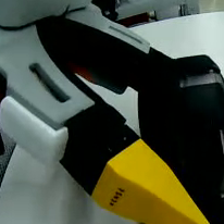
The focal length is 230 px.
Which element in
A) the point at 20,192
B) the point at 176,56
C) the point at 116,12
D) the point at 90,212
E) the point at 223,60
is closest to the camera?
the point at 90,212

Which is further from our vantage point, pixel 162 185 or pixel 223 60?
pixel 223 60

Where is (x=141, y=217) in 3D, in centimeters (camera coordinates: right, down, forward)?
(1.0, 4.1, 8.4)

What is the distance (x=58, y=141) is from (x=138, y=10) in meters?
0.93

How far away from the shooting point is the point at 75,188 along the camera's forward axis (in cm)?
18.9

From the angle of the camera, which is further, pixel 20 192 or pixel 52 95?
pixel 20 192

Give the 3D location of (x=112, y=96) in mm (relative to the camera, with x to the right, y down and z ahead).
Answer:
(0, -18, 276)

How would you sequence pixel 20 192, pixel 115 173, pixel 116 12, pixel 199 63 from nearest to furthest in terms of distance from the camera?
pixel 115 173, pixel 199 63, pixel 20 192, pixel 116 12

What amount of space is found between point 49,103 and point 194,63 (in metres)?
0.07

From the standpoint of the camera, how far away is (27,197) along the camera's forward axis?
8.10 inches

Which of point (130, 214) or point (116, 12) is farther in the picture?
point (116, 12)

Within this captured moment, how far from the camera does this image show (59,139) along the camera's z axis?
0.271 feet

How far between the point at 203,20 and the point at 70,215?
0.40 metres

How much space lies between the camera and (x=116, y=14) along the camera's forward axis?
912 millimetres

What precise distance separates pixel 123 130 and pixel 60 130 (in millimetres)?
25

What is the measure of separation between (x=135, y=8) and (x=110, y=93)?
740 millimetres

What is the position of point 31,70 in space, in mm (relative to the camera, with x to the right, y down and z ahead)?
(-37, -19, 96)

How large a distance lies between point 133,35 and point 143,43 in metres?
0.01

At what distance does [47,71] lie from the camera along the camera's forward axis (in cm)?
9.8

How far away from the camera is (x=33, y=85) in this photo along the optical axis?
0.09 m

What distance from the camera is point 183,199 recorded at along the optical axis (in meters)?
0.08

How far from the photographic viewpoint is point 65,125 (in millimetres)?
84

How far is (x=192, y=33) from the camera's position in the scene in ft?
1.16
